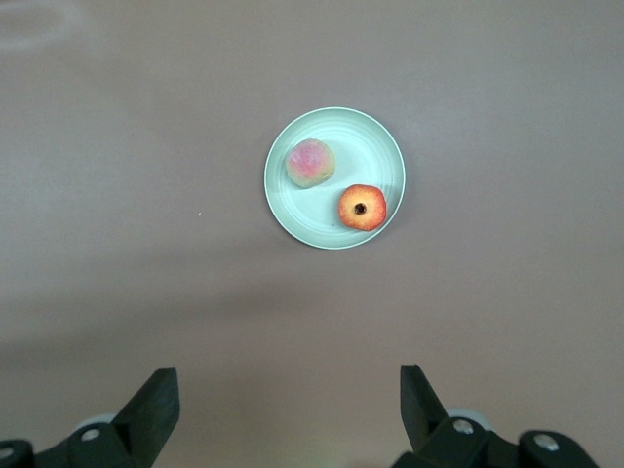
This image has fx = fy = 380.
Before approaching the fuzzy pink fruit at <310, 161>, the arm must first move 0.9 cm to the right and 12.3 cm up.
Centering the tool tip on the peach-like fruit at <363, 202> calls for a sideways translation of 8.7 cm to the right.
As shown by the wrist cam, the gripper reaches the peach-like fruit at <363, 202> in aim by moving up.
